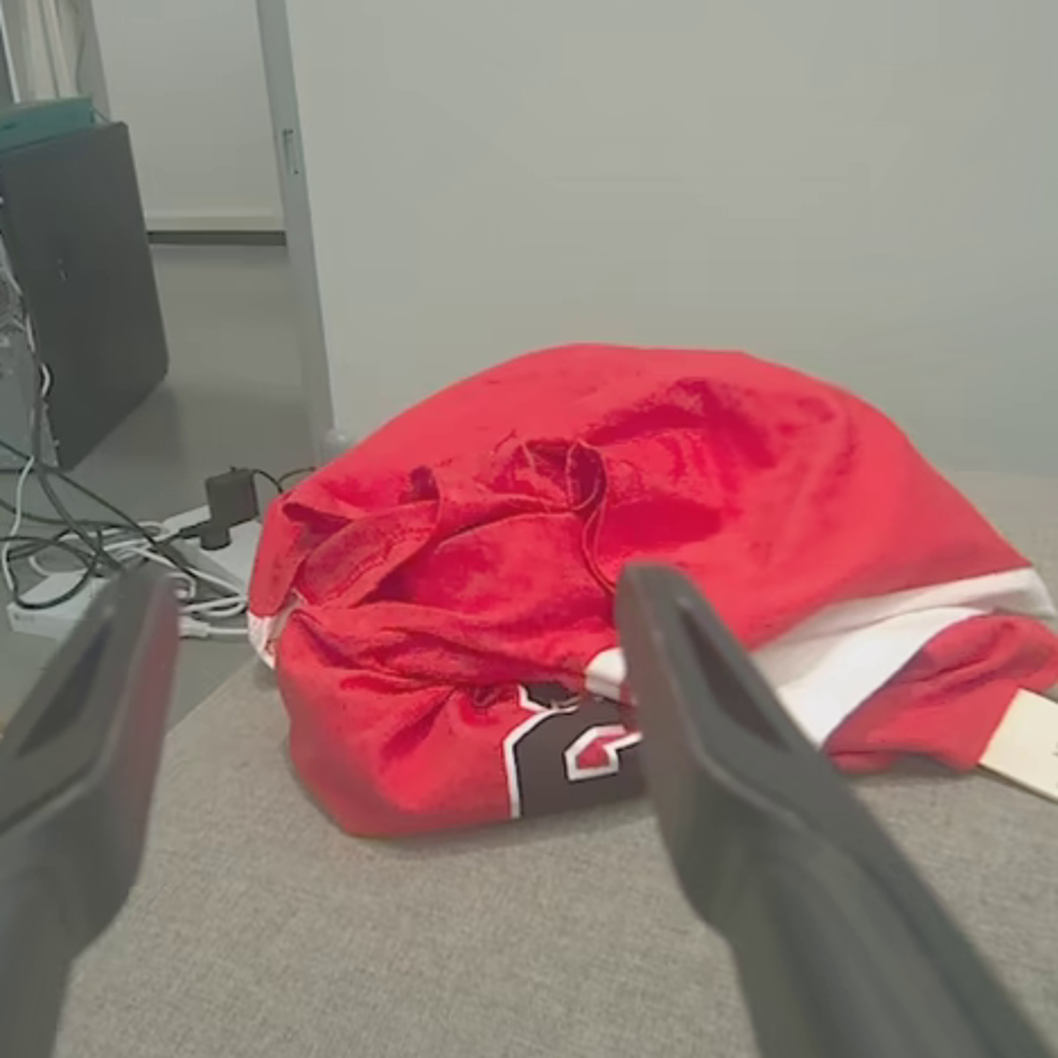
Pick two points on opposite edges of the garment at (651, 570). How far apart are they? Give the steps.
Actual span ≈ 25.5 cm
Opposite edges: (251, 619), (993, 530)
Span in the image = √((993 - 251)² + (619 - 530)²) = 747 px
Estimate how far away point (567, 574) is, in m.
0.33
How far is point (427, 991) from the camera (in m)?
0.27
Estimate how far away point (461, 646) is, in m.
0.32
